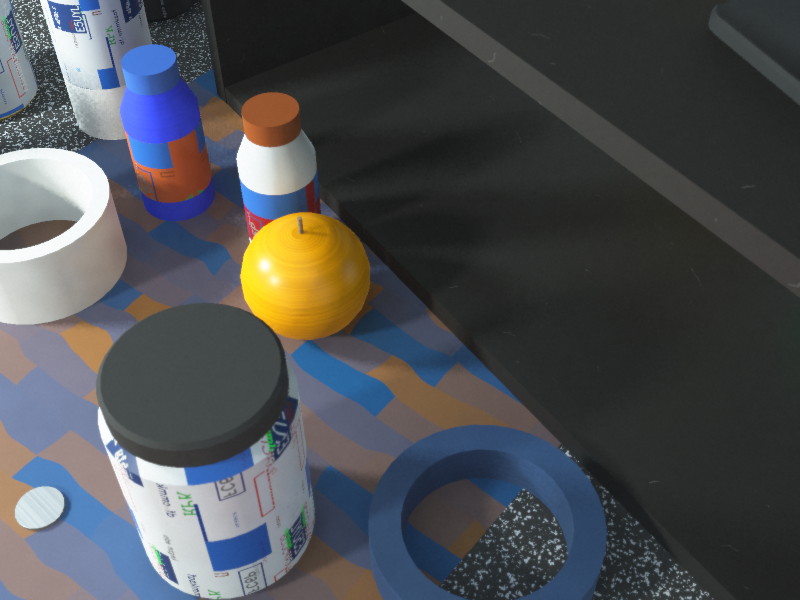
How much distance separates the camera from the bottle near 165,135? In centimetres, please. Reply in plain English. Looking through the camera, the bottle near 165,135 is about 56.7 centimetres away.
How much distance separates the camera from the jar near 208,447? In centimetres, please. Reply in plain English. Looking through the camera, the jar near 208,447 is about 36.3 centimetres away.
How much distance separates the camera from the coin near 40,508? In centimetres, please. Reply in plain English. Looking through the camera, the coin near 40,508 is about 47.5 centimetres away.
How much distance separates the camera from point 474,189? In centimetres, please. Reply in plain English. Looking through the camera, point 474,189 is about 61.0 centimetres away.
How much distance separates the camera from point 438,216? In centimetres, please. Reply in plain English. Looking through the camera, point 438,216 is about 59.4 centimetres away.
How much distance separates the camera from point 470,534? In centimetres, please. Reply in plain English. Looking through the camera, point 470,534 is about 46.6 centimetres away.
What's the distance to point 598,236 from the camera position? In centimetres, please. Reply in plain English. The camera sees point 598,236 at a depth of 58.1 centimetres.
